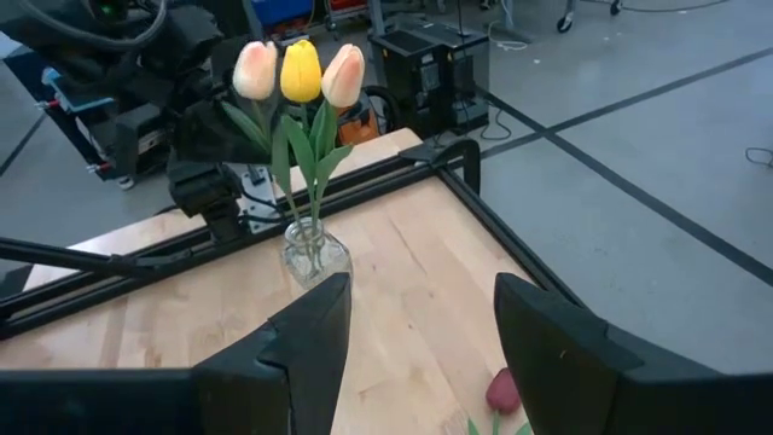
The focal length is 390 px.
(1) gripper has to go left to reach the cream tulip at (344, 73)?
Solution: yes
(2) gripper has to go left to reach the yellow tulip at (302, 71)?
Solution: yes
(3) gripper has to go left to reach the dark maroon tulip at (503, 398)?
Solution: no
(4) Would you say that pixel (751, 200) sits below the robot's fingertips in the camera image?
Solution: no
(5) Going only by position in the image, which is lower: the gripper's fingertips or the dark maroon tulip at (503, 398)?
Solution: the dark maroon tulip at (503, 398)
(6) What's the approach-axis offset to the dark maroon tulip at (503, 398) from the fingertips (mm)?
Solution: about 196 mm
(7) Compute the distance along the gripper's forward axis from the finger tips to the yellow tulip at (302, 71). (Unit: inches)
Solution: about 9.5 in
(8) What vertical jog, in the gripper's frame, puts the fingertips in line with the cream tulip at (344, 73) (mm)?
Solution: up: 56 mm
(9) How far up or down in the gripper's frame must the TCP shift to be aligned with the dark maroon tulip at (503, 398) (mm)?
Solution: down: 239 mm
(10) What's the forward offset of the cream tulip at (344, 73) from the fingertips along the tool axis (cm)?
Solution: about 22.2 cm
